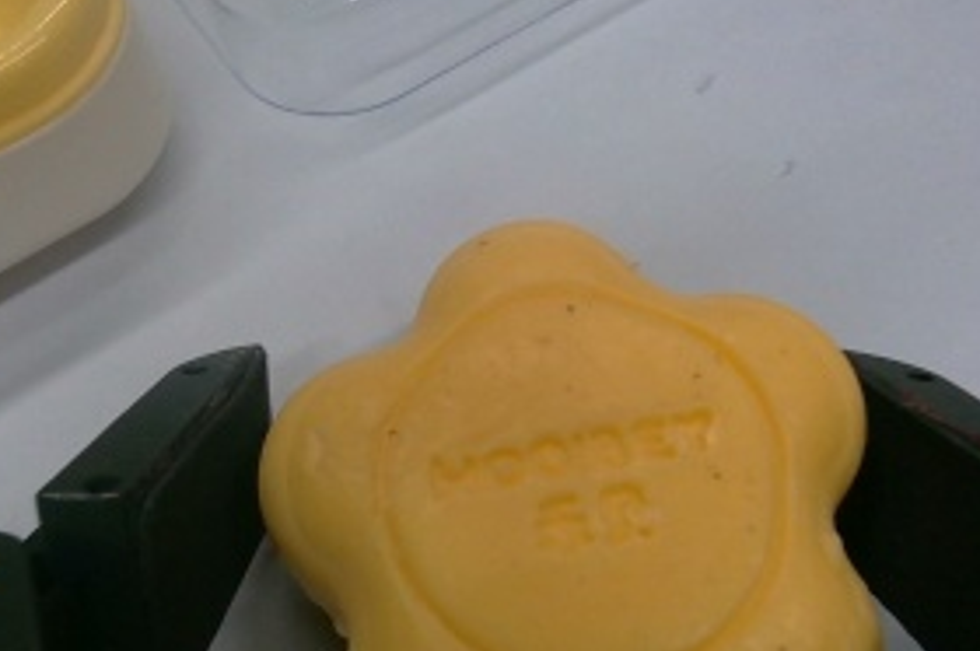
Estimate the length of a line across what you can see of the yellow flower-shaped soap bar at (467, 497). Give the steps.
Real span ≈ 5.1 cm
Opposite edges: (264, 497), (838, 497)
Apparent span = 838 - 264 = 574 px
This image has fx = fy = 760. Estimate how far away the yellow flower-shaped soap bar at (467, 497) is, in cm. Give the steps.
Distance = focal length * real span / apparent span = 760 * 5.1 / 574 = 6.8 cm
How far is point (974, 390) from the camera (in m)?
0.110
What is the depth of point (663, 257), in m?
0.122
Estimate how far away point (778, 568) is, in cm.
6.0
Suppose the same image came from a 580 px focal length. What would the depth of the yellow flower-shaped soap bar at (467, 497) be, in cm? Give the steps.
Distance = focal length * real span / apparent span = 580 * 5.1 / 574 = 5.2 cm
